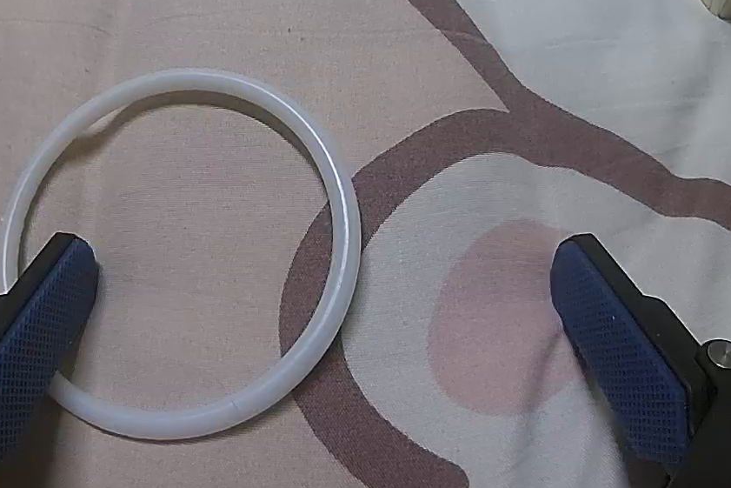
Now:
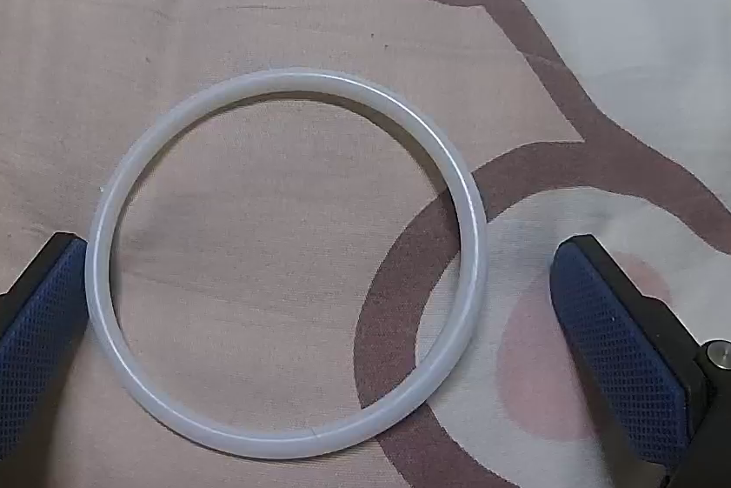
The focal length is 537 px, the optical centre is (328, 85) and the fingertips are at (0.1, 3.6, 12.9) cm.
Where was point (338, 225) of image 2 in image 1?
[258, 208]
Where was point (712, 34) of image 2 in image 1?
out of view
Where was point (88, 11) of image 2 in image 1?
[33, 29]
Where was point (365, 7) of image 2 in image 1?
[284, 4]
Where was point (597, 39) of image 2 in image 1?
[521, 12]
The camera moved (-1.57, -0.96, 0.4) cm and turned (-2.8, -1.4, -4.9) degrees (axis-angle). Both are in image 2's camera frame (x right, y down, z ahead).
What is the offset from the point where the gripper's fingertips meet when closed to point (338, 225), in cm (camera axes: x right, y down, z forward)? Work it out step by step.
Match in image 1: (258, 208)
Lens distortion: small
Corrected for the turn = (258, 208) rotated by (2.8, 1.4, 4.9) degrees = (263, 175)
Parallax in x = 263 - 338 = -75 px
Pixels from centre = 263 - 328 = -65 px
Depth = (focal length * move right - pixels from centre * move ahead) / parallax = (537 * (-1.57) - (-65) * 0.4) / (-75) = (-843.09 - (-26)) / (-75) = -817.09 / (-75) = 10.9 cm
Right of the camera = (x - centre x) * depth / focal length = (338 - 328) * 10.9 / 537 = 0.2 cm
Down from the camera = (y - centre y) * depth / focal length = (225 - 85) * 10.9 / 537 = 2.8 cm
Offset = (right, down, depth) - fingertips = (0.2, 2.8, 10.9) - (0.1, 3.6, 12.9) = (0.1, -0.8, -2.0) cm
Between the fingers? maybe
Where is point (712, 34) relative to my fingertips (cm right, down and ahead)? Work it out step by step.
Match in image 1: out of view, so can't triangulate
Estimated depth ~ 13.7 cm
Right of the camera ~ 12.1 cm
Down from the camera ~ -1.6 cm
Offset = (right, down, depth) - fingertips = (12.1, -1.6, 13.7) - (0.1, 3.6, 12.9) = (12.0, -5.2, 0.8) cm
Between the fingers? no
